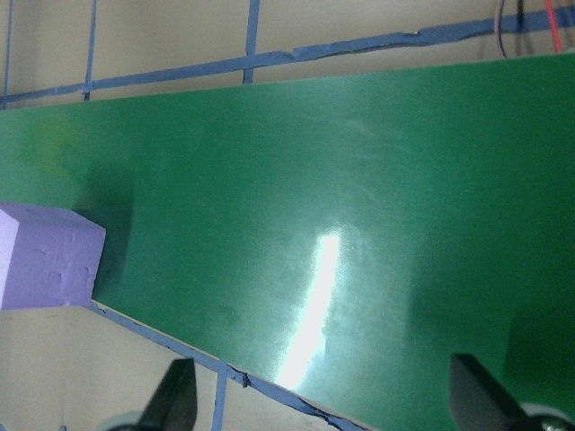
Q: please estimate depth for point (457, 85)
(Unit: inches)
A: 6.2 inches
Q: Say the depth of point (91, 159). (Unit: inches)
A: 12.5 inches
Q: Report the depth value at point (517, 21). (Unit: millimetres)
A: 205 millimetres
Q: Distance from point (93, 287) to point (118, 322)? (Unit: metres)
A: 0.126 metres
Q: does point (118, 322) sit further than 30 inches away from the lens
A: no
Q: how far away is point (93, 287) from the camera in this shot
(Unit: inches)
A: 12.2 inches
